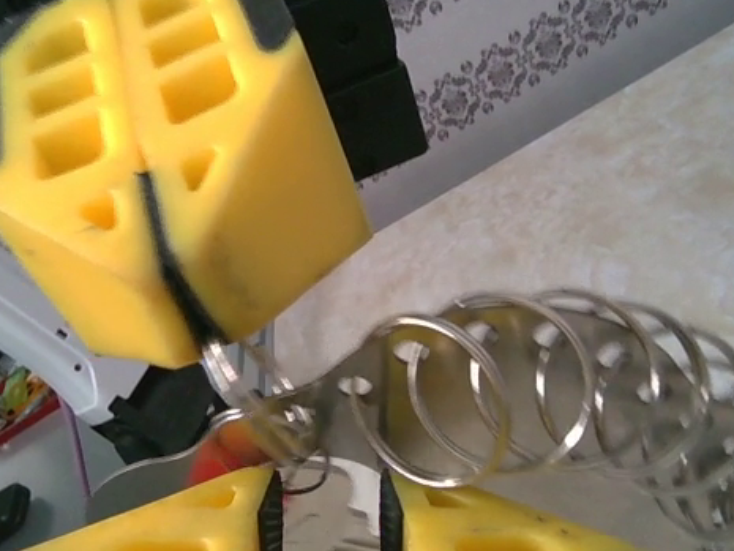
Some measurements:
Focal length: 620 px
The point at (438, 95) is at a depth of 71.6 centimeters.
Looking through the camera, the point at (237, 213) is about 7.2 centimeters away.
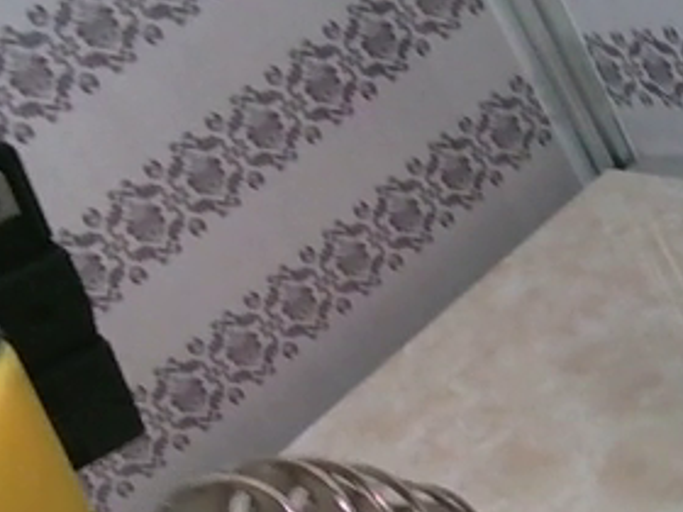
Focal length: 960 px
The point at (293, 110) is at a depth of 78.4 centimeters.
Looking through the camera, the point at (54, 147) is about 71.2 centimeters away.
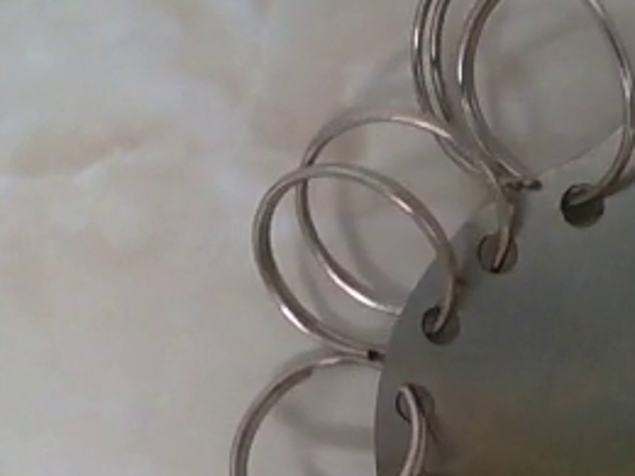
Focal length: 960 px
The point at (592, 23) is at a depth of 9.7 centimeters.
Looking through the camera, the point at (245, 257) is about 11.5 centimeters away.
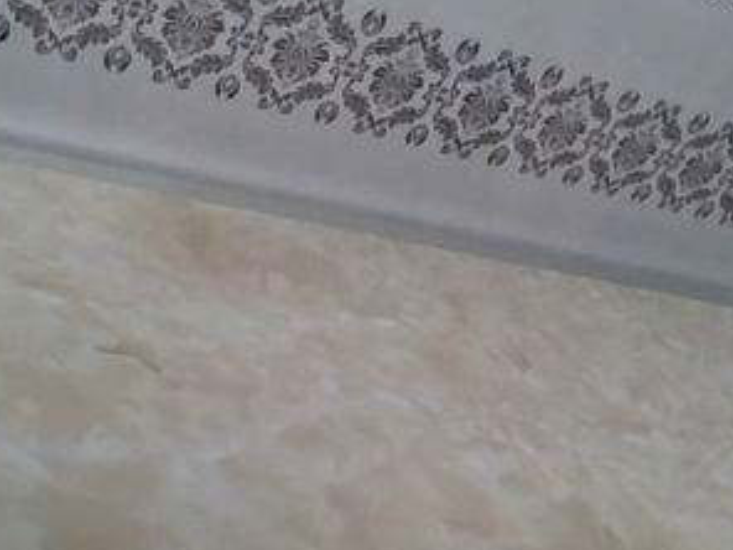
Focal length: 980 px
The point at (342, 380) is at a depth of 45.9 centimeters.
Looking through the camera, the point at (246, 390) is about 42.3 centimeters away.
